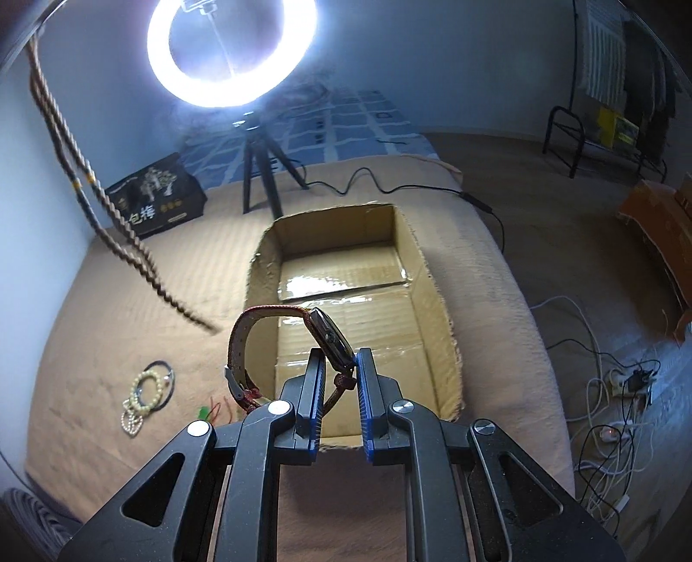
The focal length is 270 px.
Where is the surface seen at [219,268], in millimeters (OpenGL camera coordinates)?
(-188, 30, -385)

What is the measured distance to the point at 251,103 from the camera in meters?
0.307

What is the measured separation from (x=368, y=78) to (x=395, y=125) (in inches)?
32.55

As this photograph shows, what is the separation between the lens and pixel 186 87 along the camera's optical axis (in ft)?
0.864

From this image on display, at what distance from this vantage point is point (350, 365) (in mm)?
108

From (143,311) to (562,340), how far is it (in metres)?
0.952

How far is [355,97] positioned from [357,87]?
27.3 centimetres

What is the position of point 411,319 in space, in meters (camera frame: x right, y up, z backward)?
(0.077, -0.035, -0.280)

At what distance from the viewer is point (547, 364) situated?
0.743ft

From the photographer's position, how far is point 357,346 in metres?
0.268

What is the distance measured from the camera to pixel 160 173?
42.0 centimetres

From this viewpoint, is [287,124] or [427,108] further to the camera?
[427,108]

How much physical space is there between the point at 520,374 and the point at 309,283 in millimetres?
269

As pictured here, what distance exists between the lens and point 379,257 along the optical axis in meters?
0.339

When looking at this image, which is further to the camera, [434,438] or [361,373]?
[361,373]

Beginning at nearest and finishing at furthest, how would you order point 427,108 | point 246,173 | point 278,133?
point 246,173 < point 278,133 < point 427,108

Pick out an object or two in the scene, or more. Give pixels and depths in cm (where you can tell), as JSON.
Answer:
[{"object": "lit ring light", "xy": [232, 52]}, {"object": "black cable", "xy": [387, 191]}, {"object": "dark printed box", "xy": [158, 195], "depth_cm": 44.5}, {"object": "wristwatch", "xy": [333, 342], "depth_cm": 10.8}, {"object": "open cardboard box", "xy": [437, 311], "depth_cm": 22.8}, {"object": "power strip", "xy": [614, 389]}]

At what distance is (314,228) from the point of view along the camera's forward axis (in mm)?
339
